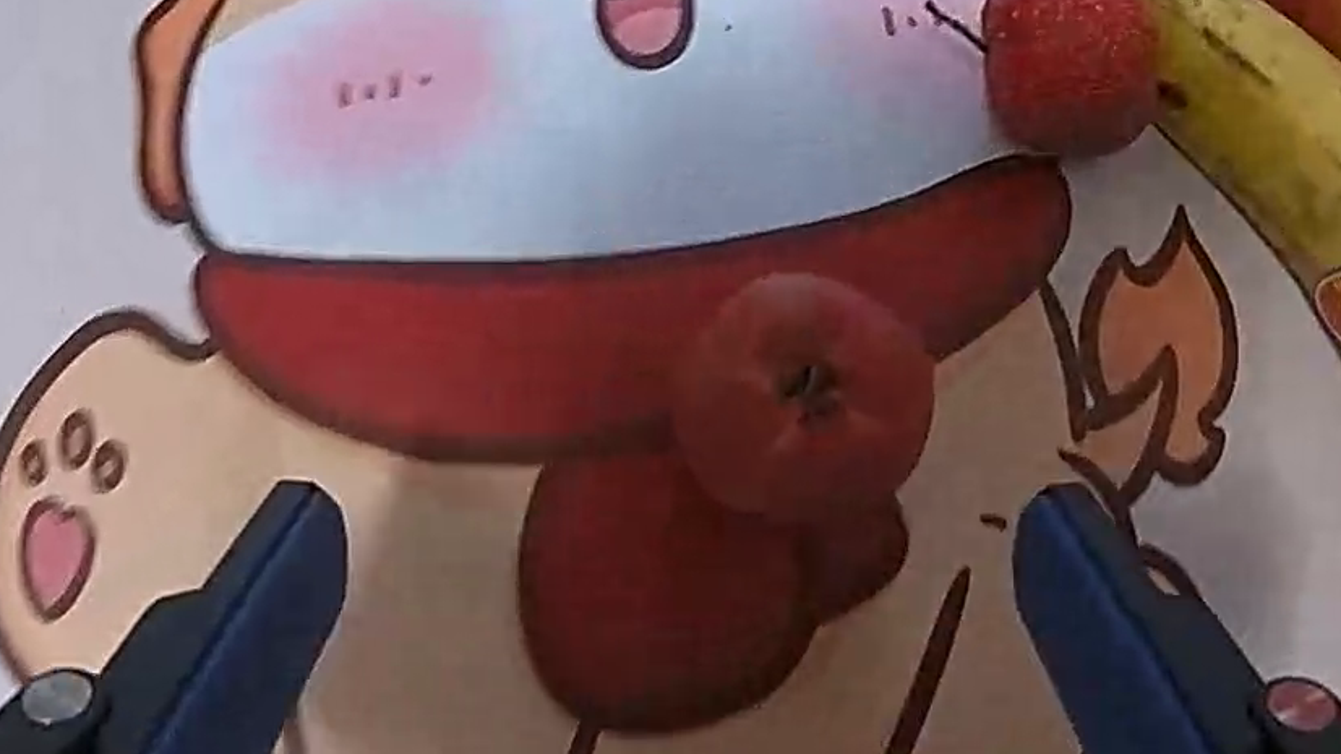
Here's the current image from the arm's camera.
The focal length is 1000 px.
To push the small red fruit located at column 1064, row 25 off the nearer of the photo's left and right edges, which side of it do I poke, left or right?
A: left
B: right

A

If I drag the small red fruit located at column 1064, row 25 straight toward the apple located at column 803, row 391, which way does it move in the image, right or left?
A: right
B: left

B

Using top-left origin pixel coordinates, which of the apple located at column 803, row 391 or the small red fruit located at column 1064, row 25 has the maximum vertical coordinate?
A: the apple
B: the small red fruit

A

